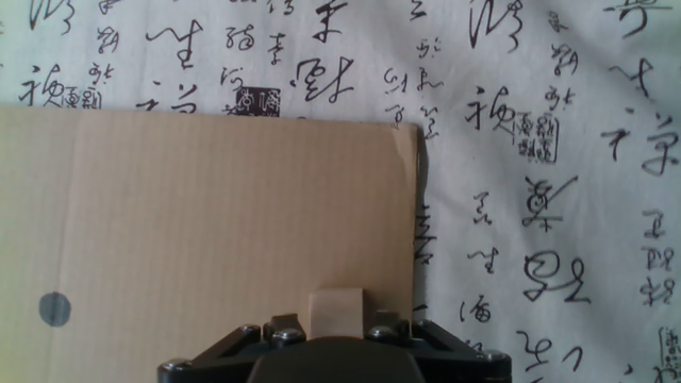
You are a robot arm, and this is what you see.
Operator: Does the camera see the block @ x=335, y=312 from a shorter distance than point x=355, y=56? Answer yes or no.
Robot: Yes.
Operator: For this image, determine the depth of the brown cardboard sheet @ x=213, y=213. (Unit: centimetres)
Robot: 30.8
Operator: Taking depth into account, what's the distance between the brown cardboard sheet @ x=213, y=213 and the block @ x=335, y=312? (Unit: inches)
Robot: 4.1
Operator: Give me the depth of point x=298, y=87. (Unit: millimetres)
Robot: 320
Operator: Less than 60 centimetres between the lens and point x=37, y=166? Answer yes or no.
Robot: Yes.
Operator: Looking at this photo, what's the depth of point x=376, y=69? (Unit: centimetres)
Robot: 31.5
